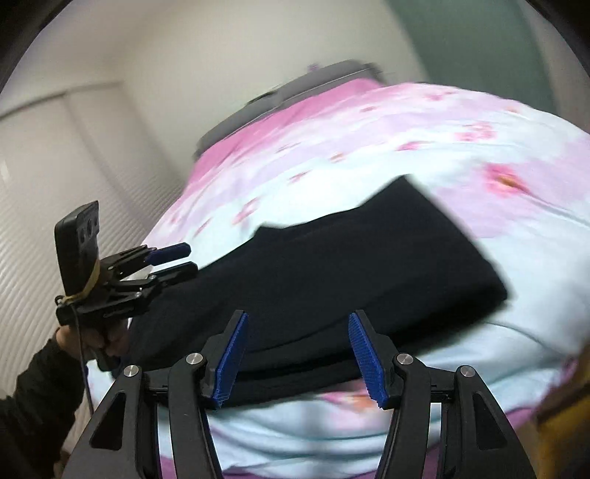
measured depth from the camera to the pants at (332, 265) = 24.6 centimetres
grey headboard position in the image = (295, 88)
